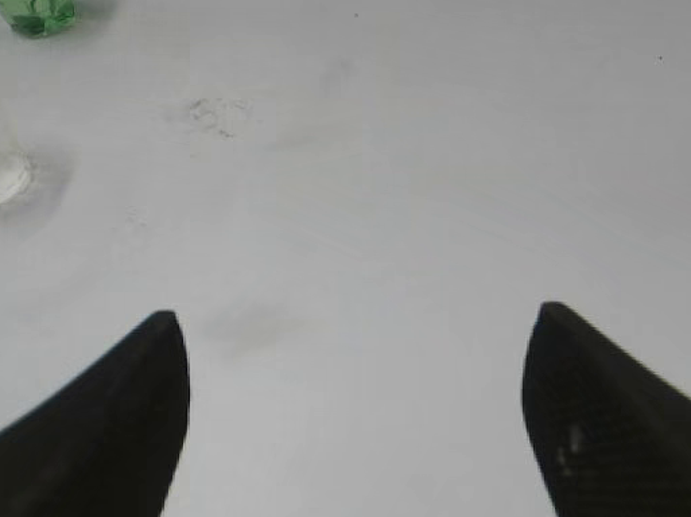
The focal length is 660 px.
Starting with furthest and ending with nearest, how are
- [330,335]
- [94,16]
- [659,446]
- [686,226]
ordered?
[94,16] > [686,226] > [330,335] > [659,446]

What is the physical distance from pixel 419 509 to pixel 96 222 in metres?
0.266

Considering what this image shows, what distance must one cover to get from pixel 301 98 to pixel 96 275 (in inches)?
7.56

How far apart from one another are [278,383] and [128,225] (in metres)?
0.152

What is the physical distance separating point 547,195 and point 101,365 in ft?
1.205

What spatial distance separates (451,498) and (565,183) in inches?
8.46

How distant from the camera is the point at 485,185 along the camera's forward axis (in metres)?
0.429

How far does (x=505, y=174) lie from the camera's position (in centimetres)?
43.3

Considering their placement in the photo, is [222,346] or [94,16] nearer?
[222,346]

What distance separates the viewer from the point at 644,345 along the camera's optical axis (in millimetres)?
358

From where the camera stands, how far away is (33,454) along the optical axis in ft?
0.251

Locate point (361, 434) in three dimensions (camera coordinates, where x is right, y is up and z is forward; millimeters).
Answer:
(8, -89, 341)

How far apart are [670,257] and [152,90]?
0.380 meters

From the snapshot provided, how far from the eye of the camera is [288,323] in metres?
0.379

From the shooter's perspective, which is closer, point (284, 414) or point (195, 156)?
point (284, 414)

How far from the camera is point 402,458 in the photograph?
0.332 metres

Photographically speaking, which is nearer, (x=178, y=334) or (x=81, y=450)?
(x=81, y=450)

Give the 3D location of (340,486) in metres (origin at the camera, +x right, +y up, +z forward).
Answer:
(-0.002, -0.110, 0.327)

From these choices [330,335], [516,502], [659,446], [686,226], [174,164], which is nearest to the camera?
[659,446]

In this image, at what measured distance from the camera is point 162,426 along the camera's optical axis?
10.7 cm

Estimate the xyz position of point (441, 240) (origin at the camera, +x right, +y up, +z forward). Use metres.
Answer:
(0.059, 0.011, 0.406)

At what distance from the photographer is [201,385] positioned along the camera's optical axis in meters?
0.361

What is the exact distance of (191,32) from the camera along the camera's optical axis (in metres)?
0.544
